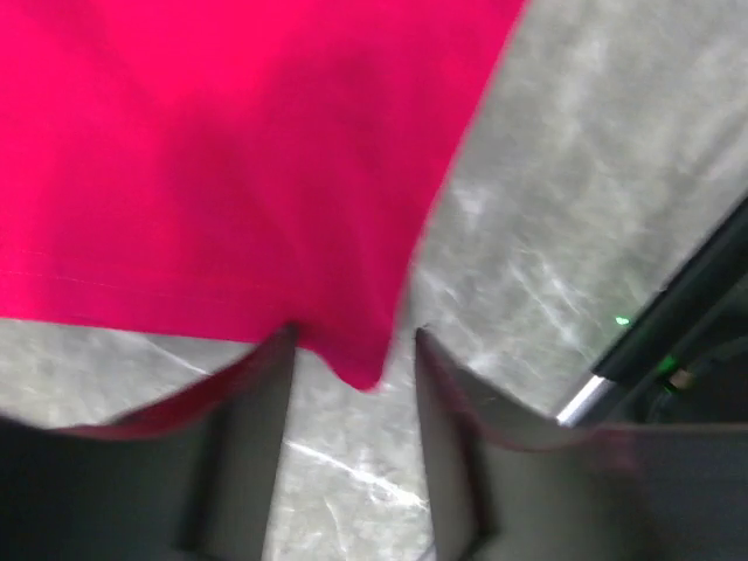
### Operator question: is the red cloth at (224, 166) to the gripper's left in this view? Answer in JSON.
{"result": true}

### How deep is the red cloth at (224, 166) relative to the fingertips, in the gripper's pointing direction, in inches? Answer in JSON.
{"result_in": 0.7}

